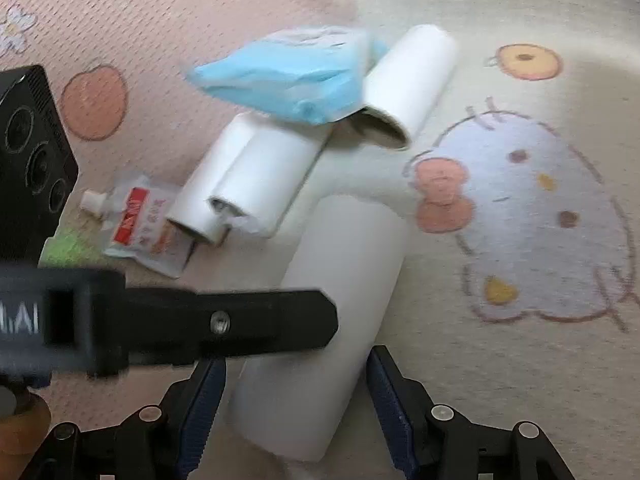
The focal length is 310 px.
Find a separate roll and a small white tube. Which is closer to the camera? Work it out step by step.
Separate roll: at (407, 84), depth ≈ 16.9 cm
Small white tube: at (260, 187), depth ≈ 19.5 cm
Depths: 16.9 < 19.5
Closer to the camera: separate roll
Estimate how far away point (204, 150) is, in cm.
25.7
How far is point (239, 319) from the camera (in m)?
0.071
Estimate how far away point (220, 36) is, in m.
0.236
